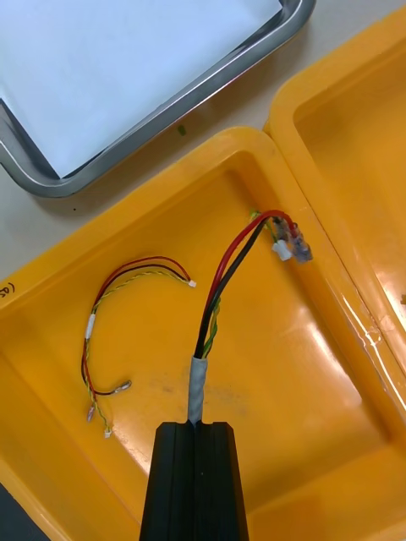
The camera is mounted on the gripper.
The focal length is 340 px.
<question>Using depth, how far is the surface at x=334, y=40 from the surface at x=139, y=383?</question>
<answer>around 328 mm</answer>
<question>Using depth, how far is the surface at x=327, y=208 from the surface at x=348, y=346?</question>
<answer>around 122 mm</answer>
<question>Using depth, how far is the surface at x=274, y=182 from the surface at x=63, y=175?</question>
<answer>around 165 mm</answer>
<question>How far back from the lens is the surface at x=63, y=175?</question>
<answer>around 265 mm</answer>
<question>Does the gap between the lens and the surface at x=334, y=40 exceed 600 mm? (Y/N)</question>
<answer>N</answer>
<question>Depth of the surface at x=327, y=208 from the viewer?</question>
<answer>around 213 mm</answer>
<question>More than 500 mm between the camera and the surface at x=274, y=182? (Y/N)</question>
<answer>N</answer>
